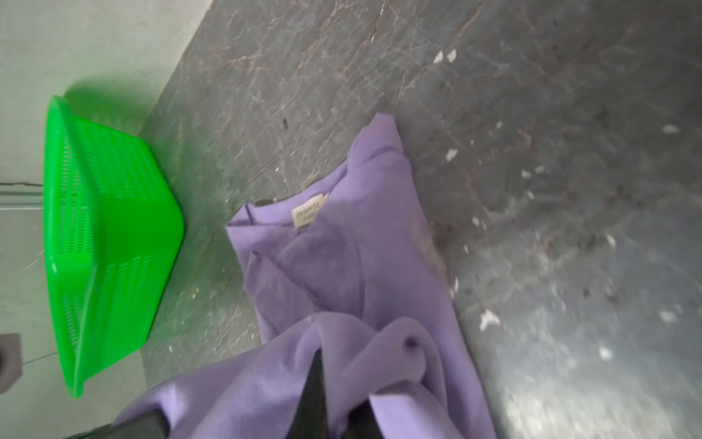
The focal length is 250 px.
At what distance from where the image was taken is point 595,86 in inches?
4.60

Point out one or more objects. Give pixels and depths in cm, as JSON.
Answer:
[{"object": "green basket", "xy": [105, 243], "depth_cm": 23.7}]

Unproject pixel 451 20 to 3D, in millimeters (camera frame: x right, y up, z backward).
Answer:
(56, 105, -144)

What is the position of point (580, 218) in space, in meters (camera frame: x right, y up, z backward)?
(0.106, 0.000, -0.122)

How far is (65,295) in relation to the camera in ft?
1.405

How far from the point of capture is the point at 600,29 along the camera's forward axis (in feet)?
0.378

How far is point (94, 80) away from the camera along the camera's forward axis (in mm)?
314

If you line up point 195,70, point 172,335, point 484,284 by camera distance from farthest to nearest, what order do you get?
point 172,335, point 195,70, point 484,284

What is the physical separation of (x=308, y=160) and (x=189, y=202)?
208 millimetres

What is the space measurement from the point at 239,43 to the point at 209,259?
0.226 m

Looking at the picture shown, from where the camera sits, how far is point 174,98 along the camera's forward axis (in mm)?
318

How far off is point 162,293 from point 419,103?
44.0 cm

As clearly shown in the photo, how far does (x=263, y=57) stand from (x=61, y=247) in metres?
0.517

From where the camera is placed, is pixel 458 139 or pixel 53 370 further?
pixel 53 370

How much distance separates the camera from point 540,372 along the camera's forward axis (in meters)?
0.132

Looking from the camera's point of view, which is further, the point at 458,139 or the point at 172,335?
the point at 172,335

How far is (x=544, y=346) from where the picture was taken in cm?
13.1

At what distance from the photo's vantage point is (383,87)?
6.60 inches
